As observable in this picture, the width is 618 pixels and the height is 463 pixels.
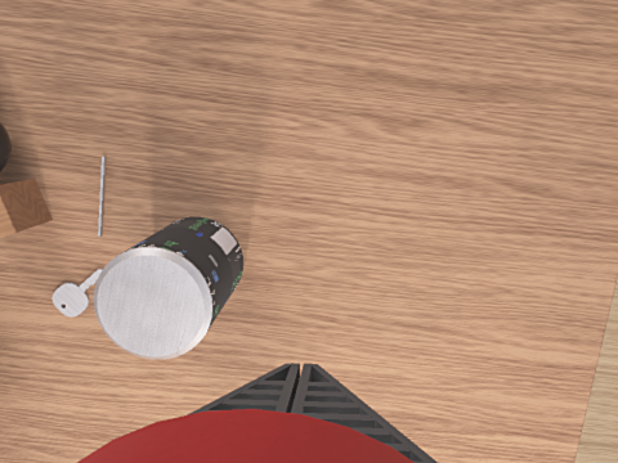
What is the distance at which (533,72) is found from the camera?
0.390 m

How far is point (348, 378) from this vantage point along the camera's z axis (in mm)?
453

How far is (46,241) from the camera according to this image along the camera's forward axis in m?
0.446

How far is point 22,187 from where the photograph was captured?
41.6 centimetres

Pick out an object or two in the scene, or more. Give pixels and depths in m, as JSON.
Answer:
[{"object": "key", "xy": [74, 296], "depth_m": 0.451}, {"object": "can", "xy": [169, 288], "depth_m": 0.329}]

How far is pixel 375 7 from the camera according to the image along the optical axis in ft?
1.276

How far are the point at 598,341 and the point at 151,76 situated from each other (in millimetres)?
420

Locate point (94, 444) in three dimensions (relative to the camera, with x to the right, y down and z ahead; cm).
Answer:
(-18.9, 18.9, 48.3)

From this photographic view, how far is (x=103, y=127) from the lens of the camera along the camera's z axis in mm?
423

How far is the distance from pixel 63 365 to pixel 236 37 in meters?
0.311

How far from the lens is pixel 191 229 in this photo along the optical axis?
384 millimetres

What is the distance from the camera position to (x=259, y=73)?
0.405m

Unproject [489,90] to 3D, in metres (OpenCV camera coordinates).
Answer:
(0.138, -0.107, 0.395)

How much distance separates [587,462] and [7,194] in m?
1.521

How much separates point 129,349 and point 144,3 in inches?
9.86
